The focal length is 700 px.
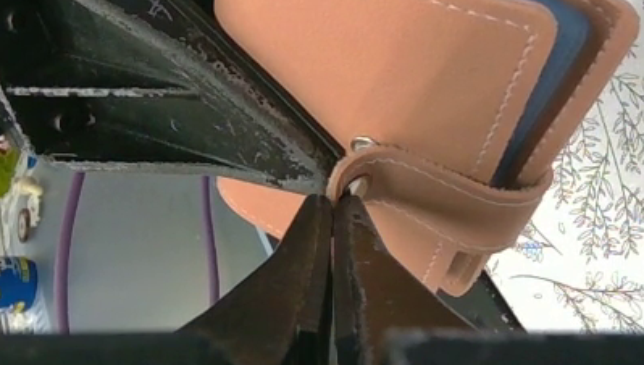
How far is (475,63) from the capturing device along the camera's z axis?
11.4 centimetres

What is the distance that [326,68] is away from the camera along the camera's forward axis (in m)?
0.134

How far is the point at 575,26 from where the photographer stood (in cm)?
11.5

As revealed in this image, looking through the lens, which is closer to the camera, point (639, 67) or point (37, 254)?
point (639, 67)

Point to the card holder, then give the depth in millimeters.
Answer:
(389, 34), 118 millimeters

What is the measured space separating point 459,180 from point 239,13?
55mm

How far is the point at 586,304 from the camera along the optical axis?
12.11 inches

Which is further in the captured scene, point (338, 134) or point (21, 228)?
point (21, 228)

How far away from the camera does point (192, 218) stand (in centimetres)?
54.9

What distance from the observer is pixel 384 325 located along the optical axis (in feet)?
0.264

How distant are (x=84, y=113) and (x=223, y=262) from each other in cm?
34.3

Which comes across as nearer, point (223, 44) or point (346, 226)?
point (346, 226)

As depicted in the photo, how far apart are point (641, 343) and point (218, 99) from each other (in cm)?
12.5

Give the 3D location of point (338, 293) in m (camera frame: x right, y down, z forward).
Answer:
(0.002, 0.014, 0.094)

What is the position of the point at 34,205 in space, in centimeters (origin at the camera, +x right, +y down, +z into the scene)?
(-32.3, 2.5, 79.6)

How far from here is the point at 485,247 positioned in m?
0.150

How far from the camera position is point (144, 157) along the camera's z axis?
0.561 ft

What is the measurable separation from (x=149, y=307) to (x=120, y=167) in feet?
1.434
